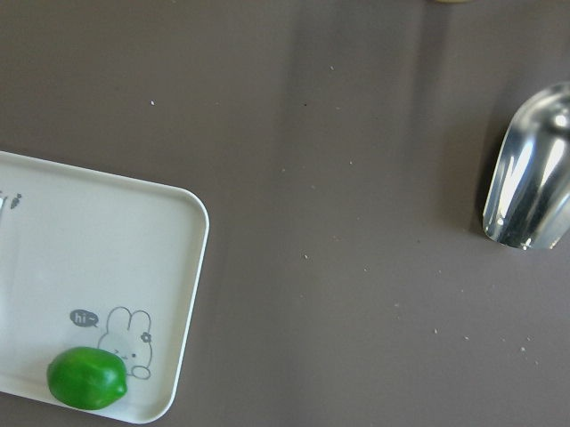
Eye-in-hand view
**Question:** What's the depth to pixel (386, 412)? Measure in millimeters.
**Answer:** 383 millimetres

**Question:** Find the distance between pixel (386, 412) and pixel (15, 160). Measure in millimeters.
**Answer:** 431 millimetres

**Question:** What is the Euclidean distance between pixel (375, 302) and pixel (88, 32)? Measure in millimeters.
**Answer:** 386 millimetres

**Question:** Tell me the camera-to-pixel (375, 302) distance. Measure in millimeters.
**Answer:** 388 millimetres

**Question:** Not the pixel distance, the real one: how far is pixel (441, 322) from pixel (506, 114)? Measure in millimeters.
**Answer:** 206 millimetres

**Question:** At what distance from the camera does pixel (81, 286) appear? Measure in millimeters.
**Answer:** 397 millimetres

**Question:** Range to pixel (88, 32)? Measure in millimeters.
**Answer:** 409 millimetres

